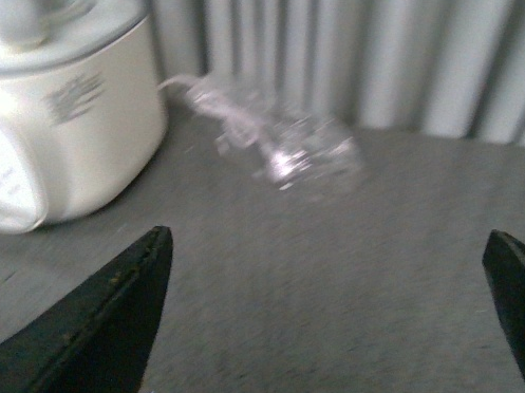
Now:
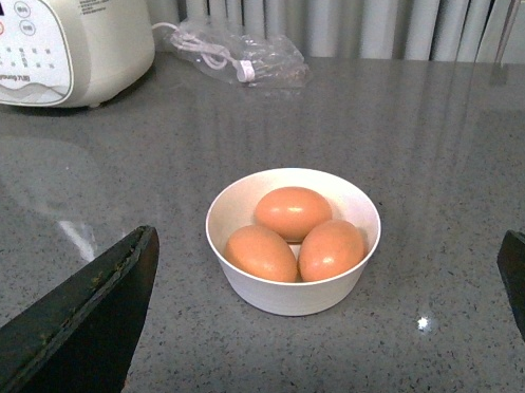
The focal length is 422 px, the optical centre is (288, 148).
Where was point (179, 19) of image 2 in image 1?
[200, 65]
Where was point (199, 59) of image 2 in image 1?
[221, 129]
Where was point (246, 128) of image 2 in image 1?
[277, 280]
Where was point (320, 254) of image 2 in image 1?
out of view
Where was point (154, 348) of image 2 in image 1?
out of view
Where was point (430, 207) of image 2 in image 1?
out of view
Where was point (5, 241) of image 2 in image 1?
out of view
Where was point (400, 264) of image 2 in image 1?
out of view
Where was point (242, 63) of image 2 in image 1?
[276, 154]
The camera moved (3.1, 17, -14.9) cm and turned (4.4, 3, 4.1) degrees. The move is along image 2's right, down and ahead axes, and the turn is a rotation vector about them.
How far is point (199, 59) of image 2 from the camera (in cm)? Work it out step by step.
Same point in image 1: (221, 129)
Lens distortion: small
Without the rotation = (221, 129) rotated by (-4.4, -3, -4.1) degrees = (198, 167)
Parallax in y = 167 − 59 = 108 px
Pixels from centre = 167 − 148 = 19 px
Depth = (focal length × move down − pixels from centre × move ahead) ÷ parallax = (422 × 17 − 19 × (-14.9)) ÷ 108 = (7174 − (-283.1)) ÷ 108 = 7457.1 ÷ 108 = 69.0 cm
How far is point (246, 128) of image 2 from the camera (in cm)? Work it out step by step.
Same point in image 1: (277, 280)
Lens distortion: small
Without the rotation = (277, 280) rotated by (-4.4, -3, -4.1) degrees = (265, 318)
Parallax in y = 318 − 128 = 190 px
Pixels from centre = 318 − 148 = 170 px
Depth = (focal length × move down − pixels from centre × move ahead) ÷ parallax = (422 × 17 − 170 × (-14.9)) ÷ 190 = (7174 − (-2533)) ÷ 190 = 9707 ÷ 190 = 51.1 cm
